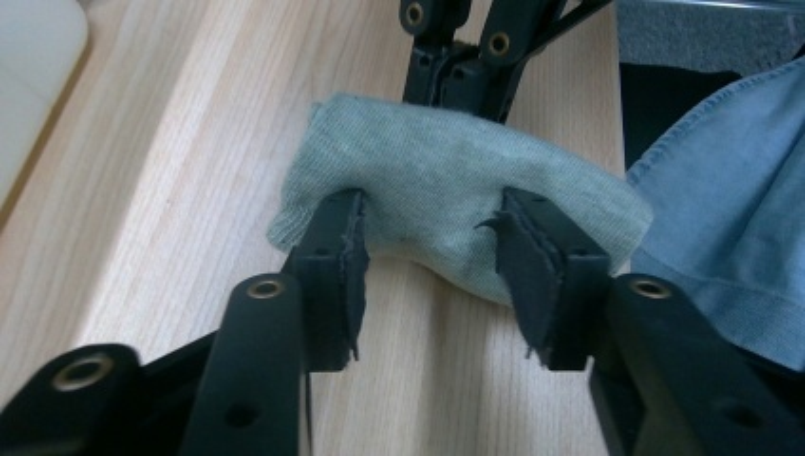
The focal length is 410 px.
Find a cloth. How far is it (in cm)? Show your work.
Position in the image: (431, 160)
Edge pixels: (447, 278), (485, 121)
Apparent size = sqrt((485 - 447)**2 + (278 - 121)**2) = 162 px
Physical size ~ 3.9 cm
Distance from the camera = focal length * physical size / apparent size = 410 * 3.9 / 162 = 9.9 cm
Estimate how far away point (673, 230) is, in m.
0.239
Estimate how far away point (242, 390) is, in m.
0.052
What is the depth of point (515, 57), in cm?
9.4
